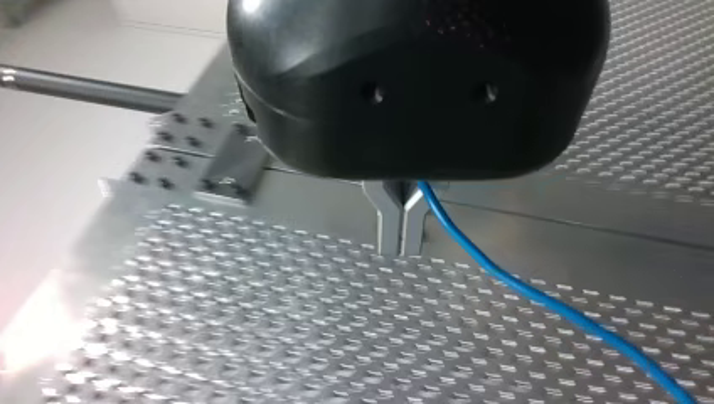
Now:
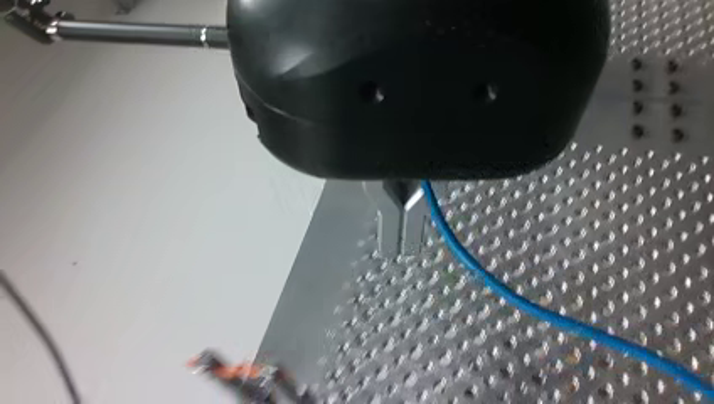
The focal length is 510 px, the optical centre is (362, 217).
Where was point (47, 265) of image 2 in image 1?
out of view
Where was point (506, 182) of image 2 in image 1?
[246, 271]
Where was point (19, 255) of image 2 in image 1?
out of view
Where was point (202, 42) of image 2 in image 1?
[11, 85]
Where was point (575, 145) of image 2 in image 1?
[323, 237]
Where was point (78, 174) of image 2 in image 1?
out of view
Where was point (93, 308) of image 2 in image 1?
out of view
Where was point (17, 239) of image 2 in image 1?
out of view
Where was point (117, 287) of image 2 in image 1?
out of view
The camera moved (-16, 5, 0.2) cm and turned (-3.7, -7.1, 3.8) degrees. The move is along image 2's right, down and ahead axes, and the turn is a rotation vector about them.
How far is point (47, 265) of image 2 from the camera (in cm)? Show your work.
Match in image 1: out of view, so can't triangulate
Estimated depth: about 127.8 cm
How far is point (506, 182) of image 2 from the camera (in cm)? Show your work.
Match in image 1: (246, 271)
Lens distortion: small
Without the rotation = (246, 271) rotated by (3.7, 7.1, -3.8) degrees = (314, 242)
Parallax in x = 314 - 506 = -192 px
Pixels from centre = 314 - 362 = -48 px
Depth = (focal length * move right - pixels from centre * move ahead) / parallax = (510 * (-16) - (-48) * 0.2) / (-192) = (-8160 - (-9.6)) / (-192) = -8150.4 / (-192) = 42.4 cm
